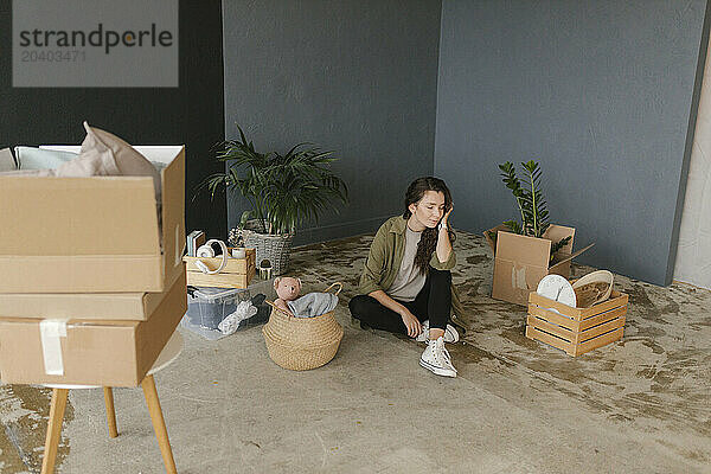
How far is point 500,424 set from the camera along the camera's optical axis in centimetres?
230

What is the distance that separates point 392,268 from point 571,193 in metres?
1.93

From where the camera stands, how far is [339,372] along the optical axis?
269cm

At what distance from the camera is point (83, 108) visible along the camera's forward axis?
362 centimetres

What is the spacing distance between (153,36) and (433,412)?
2642mm

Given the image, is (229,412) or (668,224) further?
(668,224)

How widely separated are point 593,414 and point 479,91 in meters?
3.06

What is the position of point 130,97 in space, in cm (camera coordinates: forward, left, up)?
(373, 128, 79)

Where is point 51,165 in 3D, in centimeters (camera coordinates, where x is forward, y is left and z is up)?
(169, 79, 19)

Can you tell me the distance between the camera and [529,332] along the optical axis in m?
3.08

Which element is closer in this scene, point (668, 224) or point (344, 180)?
point (668, 224)

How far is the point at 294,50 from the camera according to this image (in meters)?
4.32

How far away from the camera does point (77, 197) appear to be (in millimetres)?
1371

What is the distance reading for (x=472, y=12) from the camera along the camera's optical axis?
16.1ft

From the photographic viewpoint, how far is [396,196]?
5148 millimetres

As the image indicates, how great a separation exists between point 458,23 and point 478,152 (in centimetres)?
100

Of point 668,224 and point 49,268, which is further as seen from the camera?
point 668,224

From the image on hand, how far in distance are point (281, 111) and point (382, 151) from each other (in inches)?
37.1

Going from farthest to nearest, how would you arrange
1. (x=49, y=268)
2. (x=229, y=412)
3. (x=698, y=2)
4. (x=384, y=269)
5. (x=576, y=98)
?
(x=576, y=98)
(x=698, y=2)
(x=384, y=269)
(x=229, y=412)
(x=49, y=268)

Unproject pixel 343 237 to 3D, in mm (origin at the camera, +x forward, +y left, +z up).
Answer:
(4859, 92, -4)

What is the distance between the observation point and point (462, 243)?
4.80 metres

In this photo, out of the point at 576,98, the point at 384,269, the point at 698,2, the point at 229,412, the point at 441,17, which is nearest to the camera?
the point at 229,412

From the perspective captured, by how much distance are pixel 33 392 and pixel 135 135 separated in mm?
1790
